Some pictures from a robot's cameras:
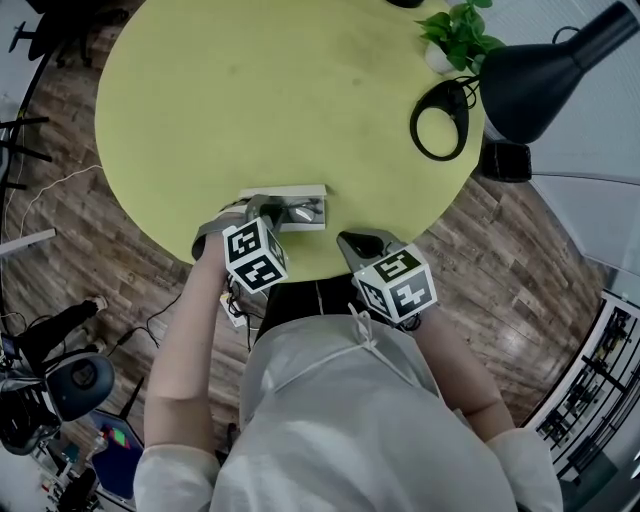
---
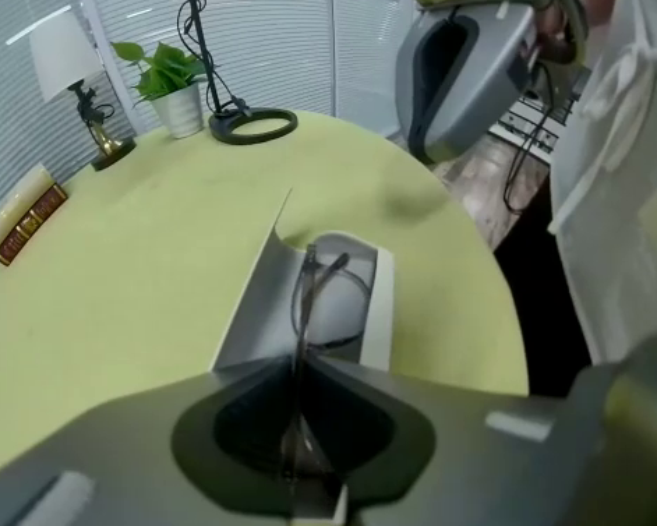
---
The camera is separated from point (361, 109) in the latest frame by 128.8 cm.
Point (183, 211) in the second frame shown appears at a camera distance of 20.1 cm.
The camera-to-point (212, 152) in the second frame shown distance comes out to 28.0 cm.
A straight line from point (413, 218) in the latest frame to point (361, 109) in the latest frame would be 150.9 cm long.
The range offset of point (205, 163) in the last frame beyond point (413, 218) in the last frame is 6.1 cm.
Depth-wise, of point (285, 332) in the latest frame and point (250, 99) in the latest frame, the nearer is point (285, 332) in the latest frame.
